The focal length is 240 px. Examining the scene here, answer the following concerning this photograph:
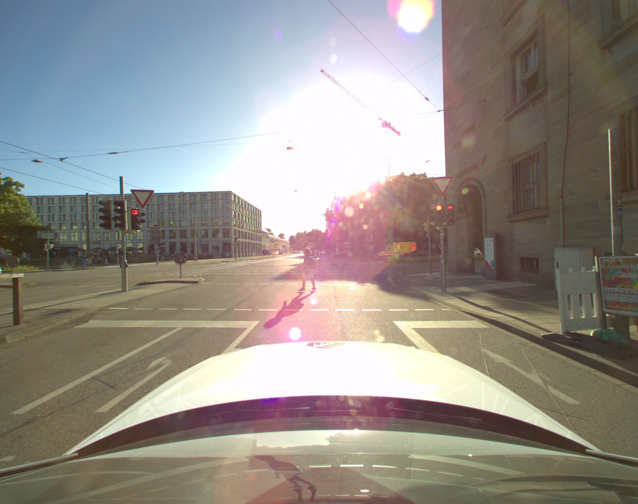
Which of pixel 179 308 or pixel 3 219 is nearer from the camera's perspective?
pixel 179 308

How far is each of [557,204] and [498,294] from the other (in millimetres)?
3477

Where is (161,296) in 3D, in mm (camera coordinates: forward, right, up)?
(8381, -5690, -1587)

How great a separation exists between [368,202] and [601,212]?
1513 inches

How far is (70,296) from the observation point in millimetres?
8984

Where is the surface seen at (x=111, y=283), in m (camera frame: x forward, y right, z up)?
(12.94, -11.51, -1.78)

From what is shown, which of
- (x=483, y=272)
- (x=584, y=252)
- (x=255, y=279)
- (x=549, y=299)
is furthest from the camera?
(x=255, y=279)

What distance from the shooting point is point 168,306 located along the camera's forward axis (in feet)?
22.4

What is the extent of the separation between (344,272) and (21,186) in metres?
62.2

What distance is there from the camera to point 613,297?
3659 mm

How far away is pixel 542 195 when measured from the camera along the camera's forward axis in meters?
8.11

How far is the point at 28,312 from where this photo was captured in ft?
20.4

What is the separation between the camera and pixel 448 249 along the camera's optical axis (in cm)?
1444

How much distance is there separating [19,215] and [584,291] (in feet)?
201

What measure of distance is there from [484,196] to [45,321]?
50.2 feet

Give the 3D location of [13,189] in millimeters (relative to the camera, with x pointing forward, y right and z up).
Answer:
(40926, -53212, 10256)

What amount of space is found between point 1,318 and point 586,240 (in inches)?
600

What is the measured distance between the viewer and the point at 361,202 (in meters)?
46.3

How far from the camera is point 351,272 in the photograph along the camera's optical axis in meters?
17.0

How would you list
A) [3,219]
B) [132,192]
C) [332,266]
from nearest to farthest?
1. [132,192]
2. [332,266]
3. [3,219]

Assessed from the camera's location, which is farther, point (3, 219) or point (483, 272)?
point (3, 219)

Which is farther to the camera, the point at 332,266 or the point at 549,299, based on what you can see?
the point at 332,266

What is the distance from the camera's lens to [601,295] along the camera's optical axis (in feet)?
12.4
